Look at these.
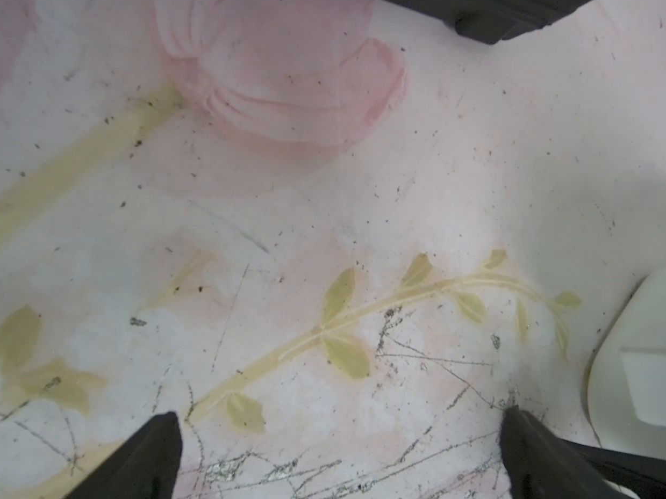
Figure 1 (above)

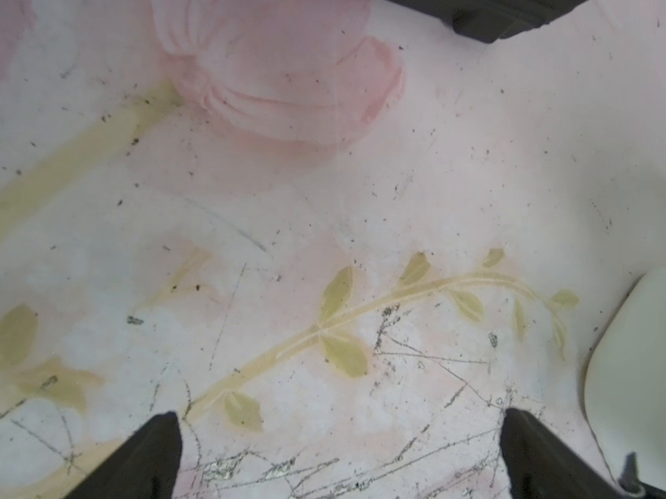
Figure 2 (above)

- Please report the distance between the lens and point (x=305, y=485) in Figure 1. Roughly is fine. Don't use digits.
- Seventeen centimetres.
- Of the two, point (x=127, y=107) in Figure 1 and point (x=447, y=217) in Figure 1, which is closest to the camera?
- Point (x=127, y=107) in Figure 1.
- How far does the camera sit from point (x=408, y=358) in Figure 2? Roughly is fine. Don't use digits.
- Nineteen centimetres.
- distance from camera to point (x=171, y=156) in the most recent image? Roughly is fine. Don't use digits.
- Thirteen centimetres.
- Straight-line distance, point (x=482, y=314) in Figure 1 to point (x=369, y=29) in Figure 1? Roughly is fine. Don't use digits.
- Fifteen centimetres.
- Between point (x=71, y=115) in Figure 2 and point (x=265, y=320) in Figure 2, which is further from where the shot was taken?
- Point (x=265, y=320) in Figure 2.
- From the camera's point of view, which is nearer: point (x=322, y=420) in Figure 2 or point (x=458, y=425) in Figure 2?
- Point (x=322, y=420) in Figure 2.
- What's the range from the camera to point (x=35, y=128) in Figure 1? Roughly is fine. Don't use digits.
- Twelve centimetres.
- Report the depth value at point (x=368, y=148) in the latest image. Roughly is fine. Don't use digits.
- Seventeen centimetres.
